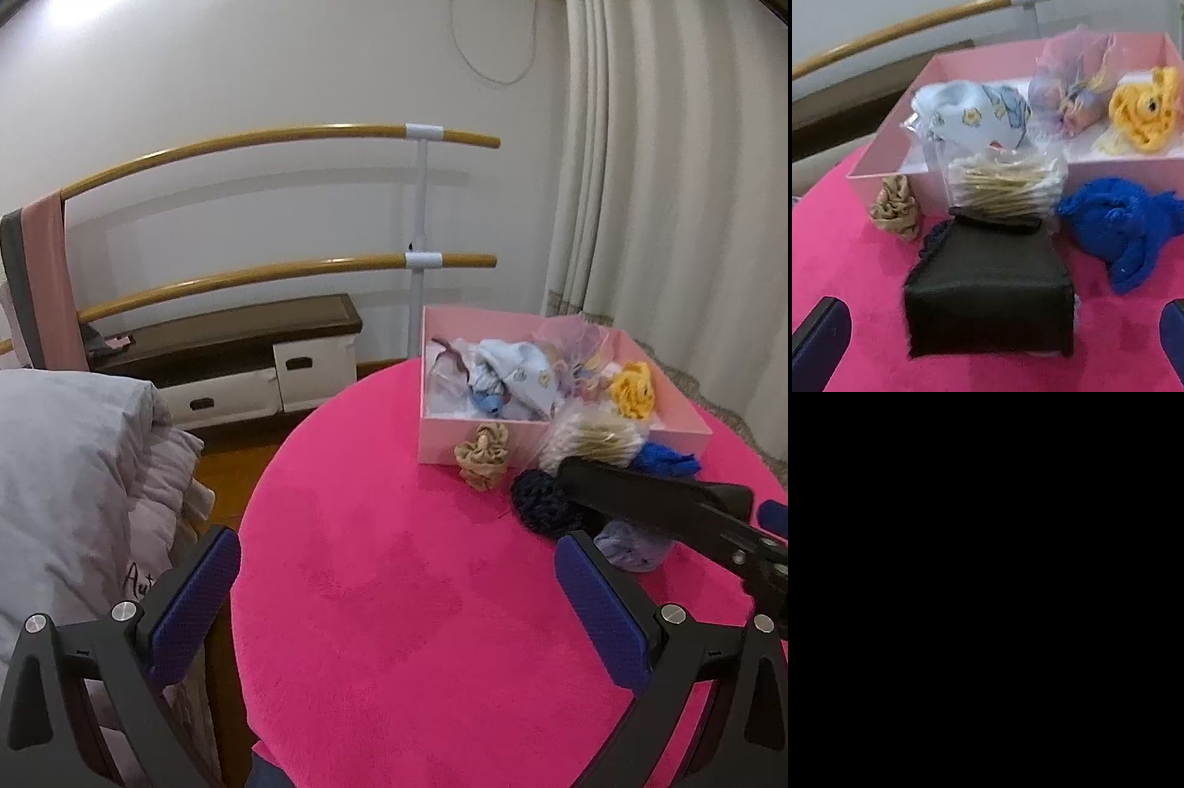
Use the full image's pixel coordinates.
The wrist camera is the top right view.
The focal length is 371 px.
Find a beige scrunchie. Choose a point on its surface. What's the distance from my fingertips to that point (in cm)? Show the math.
Where the fingertips would meet: at (1007, 303), depth ≈ 12.9 cm
Beige scrunchie: at (895, 209), depth ≈ 25.9 cm
Ahead = object depth - fingertip depth = 25.9 - 12.9 = 13.0 cm
Right of the fingertips ≈ -7.9 cm
Down from the fingertips ≈ -3.1 cm
Distance = √(ahead² + right² + down²) = √(13.0² + (-7.9)² + (-3.1)²) = 15.5 cm
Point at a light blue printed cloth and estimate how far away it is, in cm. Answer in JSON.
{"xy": [978, 116], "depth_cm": 28.3}
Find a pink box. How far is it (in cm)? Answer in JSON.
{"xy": [1157, 170], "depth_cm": 22.7}
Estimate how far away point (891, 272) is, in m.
0.260
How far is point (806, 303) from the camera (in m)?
0.249
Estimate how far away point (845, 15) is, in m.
1.285
